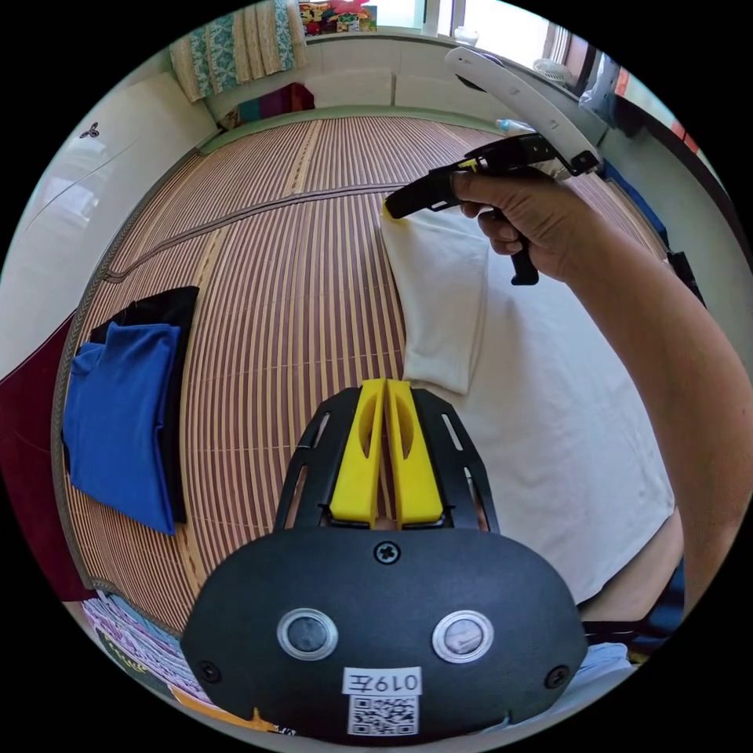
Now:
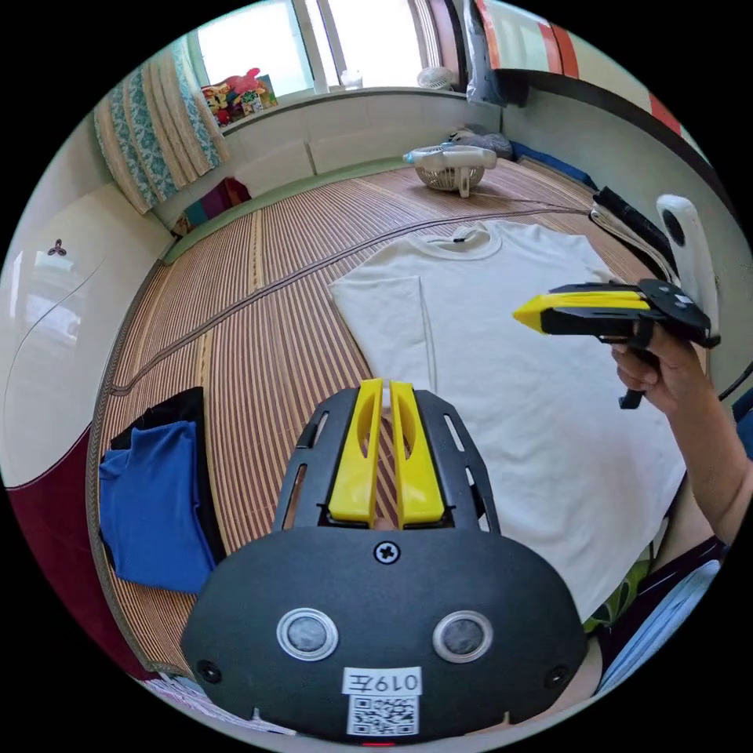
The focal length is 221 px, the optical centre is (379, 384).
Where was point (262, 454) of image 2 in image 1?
[246, 384]
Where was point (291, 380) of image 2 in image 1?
[304, 306]
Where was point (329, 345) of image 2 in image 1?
[361, 278]
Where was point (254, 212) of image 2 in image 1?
[314, 120]
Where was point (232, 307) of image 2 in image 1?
[259, 206]
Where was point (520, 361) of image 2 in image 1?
[562, 378]
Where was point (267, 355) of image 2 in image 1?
[284, 269]
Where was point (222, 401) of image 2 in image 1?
[216, 310]
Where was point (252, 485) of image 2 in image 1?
[227, 417]
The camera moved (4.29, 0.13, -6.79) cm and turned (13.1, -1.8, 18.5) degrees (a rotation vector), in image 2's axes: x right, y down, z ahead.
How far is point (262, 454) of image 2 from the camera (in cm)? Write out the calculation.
In image 1: (246, 384)
Lens distortion: too large to triangulate
Estimated depth ≈ 35.7 cm
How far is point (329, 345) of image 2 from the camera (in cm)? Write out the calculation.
In image 1: (361, 278)
Lens distortion: small
Without the rotation = (361, 278) rotated by (-13.1, 1.8, -18.5) degrees = (346, 343)
Parallax in x = 346 - 329 = 17 px
Pixels from centre = 346 - 379 = -33 px
Depth = (focal length × move right - pixels from centre × move ahead) / parallax = (221 × 4.29 - (-33) × (-6.79)) / 17 = (948.09 - 224.07) / 17 = 724.02 / 17 = 42.6 cm
